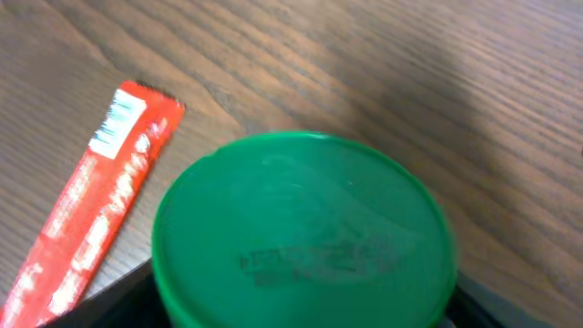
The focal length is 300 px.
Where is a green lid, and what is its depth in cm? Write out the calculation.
Position in the image: (302, 242)
Opposite edges: (154, 230), (447, 230)
Span in pixels = 447 - 154 = 293 px
True span ~ 7.0 cm
Distance from the camera = focal length * true span / span in pixels = 300 * 7.0 / 293 = 7.2 cm
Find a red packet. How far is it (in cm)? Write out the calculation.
Position in the image: (89, 210)
Opposite edges: (59, 197), (118, 229)
Span in pixels = sqrt((118 - 59)**2 + (229 - 197)**2) = 67 px
True span ~ 3.0 cm
Distance from the camera = focal length * true span / span in pixels = 300 * 3.0 / 67 = 13.4 cm
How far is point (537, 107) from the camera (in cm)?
16.9
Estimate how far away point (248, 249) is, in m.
0.067
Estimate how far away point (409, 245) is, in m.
0.069
